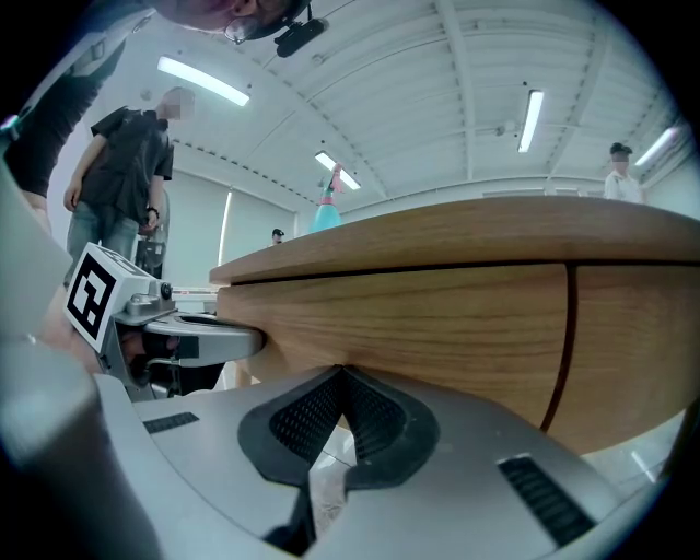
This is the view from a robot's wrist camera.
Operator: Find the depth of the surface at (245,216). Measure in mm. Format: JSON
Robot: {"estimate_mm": 2983}
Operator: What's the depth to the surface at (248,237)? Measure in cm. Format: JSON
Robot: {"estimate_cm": 308.5}
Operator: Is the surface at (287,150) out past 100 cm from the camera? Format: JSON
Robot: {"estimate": true}
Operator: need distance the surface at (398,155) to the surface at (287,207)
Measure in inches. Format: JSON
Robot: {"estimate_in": 106.9}
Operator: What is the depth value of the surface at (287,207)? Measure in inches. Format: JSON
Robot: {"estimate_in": 144.7}
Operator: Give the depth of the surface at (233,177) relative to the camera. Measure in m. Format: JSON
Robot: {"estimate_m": 2.513}
